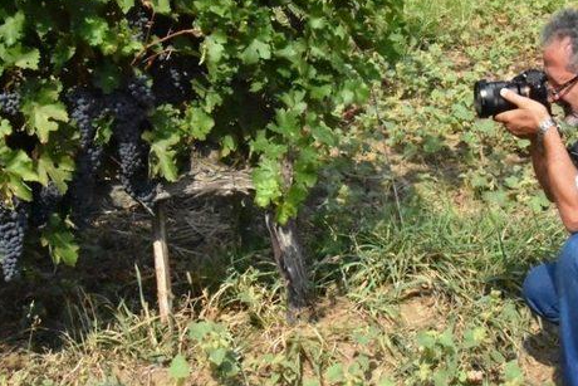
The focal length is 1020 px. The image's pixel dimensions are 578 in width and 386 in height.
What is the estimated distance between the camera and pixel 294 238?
4137 millimetres

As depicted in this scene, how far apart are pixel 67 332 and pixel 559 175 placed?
6.79 ft

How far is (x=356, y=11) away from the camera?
3.76m

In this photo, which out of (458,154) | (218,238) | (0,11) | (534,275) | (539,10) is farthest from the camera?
(539,10)

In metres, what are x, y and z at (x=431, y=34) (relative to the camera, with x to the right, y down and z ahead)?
(0.96, -1.06, 6.82)

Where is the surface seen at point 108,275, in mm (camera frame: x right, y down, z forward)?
(-816, 375, 4605)

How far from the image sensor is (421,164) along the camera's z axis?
18.4 ft

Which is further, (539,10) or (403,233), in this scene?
(539,10)

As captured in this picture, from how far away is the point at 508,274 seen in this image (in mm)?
4445

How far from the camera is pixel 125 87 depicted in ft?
12.0

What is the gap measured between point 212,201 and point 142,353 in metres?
1.15

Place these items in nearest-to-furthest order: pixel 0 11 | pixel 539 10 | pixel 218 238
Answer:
pixel 0 11 < pixel 218 238 < pixel 539 10

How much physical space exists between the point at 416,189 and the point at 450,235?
724mm

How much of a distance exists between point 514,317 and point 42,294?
80.2 inches

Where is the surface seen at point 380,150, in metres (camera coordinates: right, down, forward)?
(0.51, -0.24, 5.67)

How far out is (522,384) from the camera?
13.1ft

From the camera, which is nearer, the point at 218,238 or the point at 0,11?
the point at 0,11

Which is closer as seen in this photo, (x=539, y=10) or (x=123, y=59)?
(x=123, y=59)

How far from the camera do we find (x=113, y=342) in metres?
4.17

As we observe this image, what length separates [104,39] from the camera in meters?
3.44

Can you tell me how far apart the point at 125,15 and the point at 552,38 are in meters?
1.53

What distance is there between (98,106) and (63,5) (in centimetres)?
39

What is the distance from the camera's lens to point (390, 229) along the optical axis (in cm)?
458
